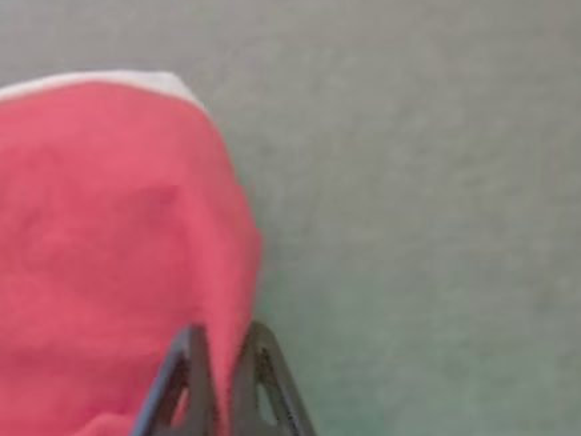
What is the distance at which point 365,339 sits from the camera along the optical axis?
0.156 m

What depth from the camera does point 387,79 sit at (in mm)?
206

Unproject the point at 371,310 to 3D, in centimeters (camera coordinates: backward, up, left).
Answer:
(-16.1, -2.2, -1.9)

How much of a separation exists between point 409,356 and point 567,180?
0.070 metres

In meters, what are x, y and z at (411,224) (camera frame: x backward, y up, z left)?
(-0.176, -0.002, -0.031)

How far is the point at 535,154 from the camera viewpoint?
7.54 inches

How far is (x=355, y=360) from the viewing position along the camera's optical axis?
0.502 feet

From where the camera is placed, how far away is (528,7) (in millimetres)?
229

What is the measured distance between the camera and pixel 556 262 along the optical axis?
172mm

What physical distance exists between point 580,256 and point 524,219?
1.6 cm

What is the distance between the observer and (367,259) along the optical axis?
0.169 m

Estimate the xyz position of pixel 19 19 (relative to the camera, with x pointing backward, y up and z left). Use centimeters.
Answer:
(-22.0, 6.7, 9.1)

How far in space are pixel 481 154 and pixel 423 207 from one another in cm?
2.6

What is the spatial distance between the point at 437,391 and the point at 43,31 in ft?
0.547

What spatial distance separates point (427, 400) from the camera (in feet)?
0.488

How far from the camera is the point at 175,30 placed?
0.712 ft

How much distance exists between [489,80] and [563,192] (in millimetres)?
43
